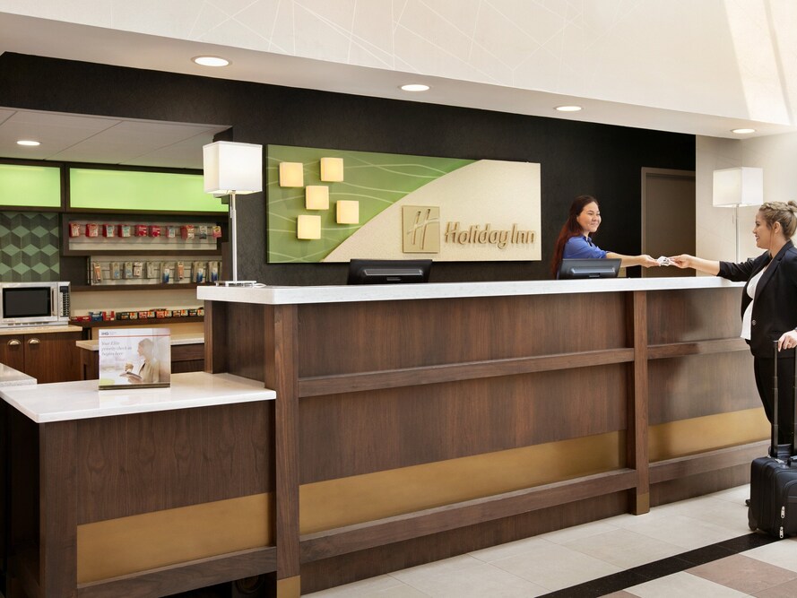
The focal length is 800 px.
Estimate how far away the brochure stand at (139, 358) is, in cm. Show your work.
Opposite edges: (98, 358), (171, 358)
True size ≈ 30.0 cm
Size in pixels = 171 − 98 = 73 px
Depth = focal length × true size ÷ size in pixels = 800 × 30.0 ÷ 73 = 328.8 cm
